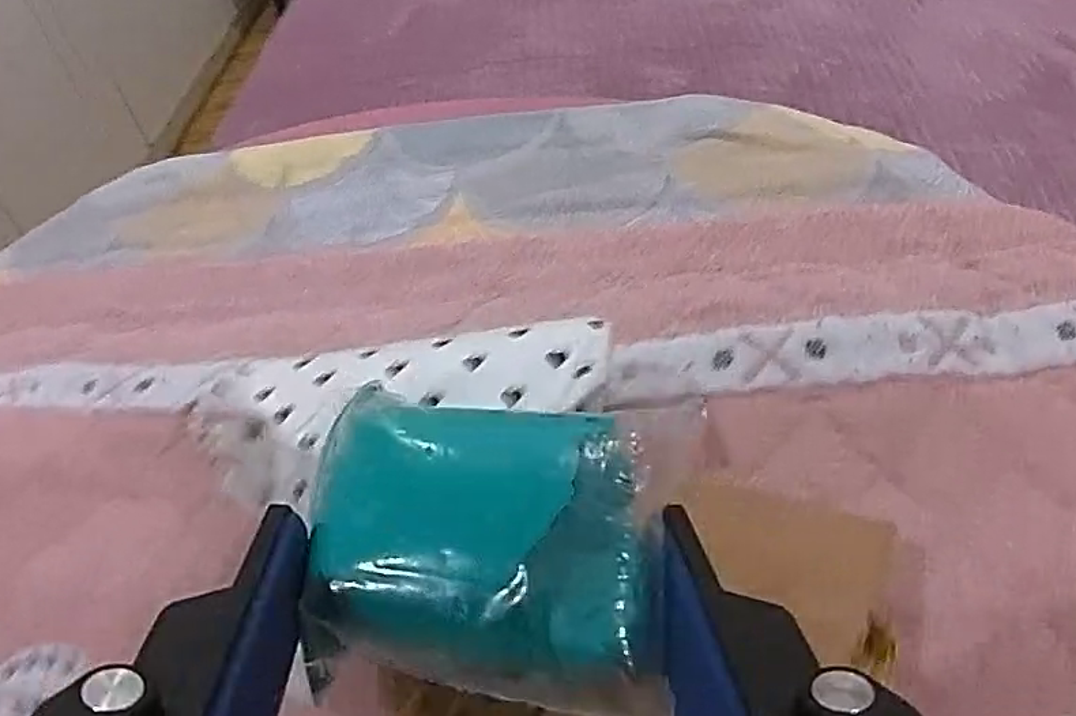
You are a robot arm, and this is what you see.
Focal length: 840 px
If you scanned the image starting at its left edge, which would you reach last, the brown package or the teal packet at (480,547)?
[A] the brown package
[B] the teal packet
[A] the brown package
Poking the teal packet at (480,547) so it drifts toward the brown package: right or left side, as the camera sees it?
[A] left
[B] right
[A] left
